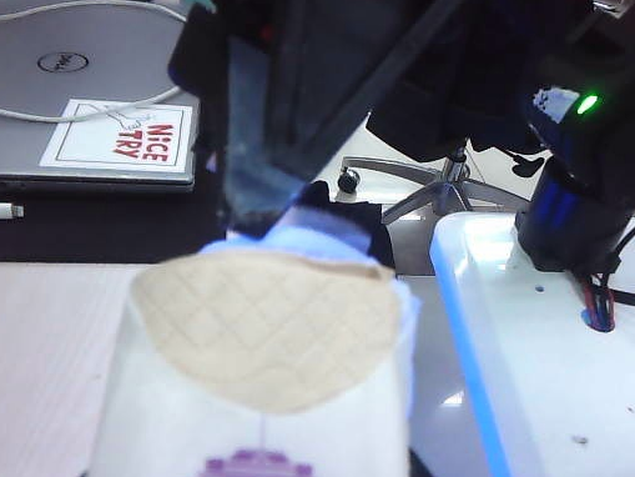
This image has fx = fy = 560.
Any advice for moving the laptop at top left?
Clear the white cable off it first, then keep it level.

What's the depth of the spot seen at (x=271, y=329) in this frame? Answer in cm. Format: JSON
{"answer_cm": 8.7}

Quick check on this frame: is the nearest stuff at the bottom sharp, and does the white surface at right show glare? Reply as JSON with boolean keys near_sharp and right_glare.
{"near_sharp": false, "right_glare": true}

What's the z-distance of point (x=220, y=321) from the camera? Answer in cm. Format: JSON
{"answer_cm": 8.7}

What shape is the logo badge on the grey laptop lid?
oval

